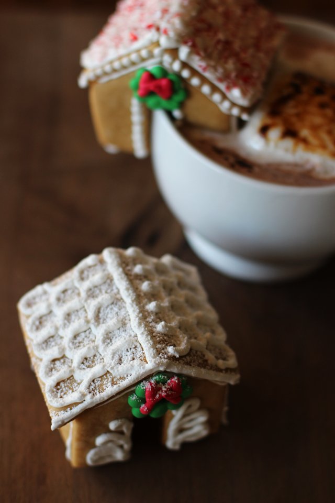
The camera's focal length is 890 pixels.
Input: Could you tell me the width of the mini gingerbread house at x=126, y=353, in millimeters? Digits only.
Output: 61
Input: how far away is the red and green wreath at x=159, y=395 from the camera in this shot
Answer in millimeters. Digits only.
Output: 245
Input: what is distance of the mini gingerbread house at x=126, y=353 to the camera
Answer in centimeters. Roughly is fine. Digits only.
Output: 24
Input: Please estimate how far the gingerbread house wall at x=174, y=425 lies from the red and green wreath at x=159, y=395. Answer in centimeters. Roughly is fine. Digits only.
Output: 3
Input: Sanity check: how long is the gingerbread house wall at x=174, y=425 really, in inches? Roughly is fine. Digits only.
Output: 2
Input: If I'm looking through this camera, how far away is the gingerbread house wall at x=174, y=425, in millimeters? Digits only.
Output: 268
